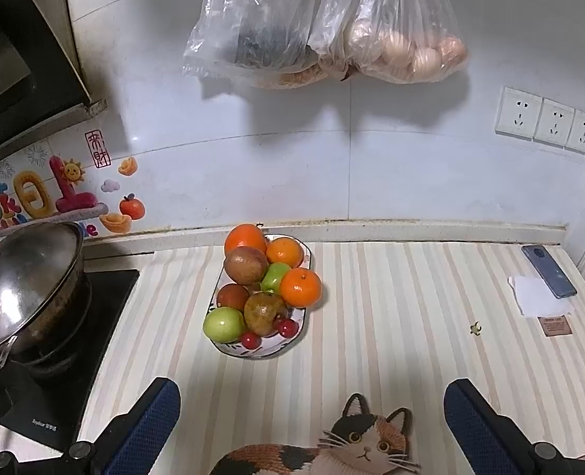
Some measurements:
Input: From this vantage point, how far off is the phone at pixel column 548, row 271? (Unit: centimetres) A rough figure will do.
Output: 53 cm
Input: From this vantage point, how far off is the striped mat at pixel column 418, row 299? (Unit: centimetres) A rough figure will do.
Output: 52 cm
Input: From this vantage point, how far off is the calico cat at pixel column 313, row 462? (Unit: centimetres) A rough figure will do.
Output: 33 cm
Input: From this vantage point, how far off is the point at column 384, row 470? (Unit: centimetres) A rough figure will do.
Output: 31 cm
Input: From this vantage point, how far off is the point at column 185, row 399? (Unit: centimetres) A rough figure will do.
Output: 41 cm
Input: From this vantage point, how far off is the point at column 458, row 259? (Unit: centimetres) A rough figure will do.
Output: 59 cm
